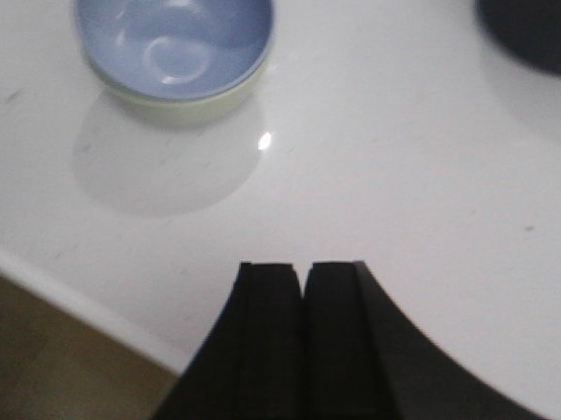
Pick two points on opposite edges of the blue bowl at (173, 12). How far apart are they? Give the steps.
Actual size ≈ 13.1 cm
Opposite edges: (76, 18), (272, 18)
Size in pixels = 272 - 76 = 196 px
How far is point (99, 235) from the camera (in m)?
0.331
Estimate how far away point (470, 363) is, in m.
0.314
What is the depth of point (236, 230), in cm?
34.3
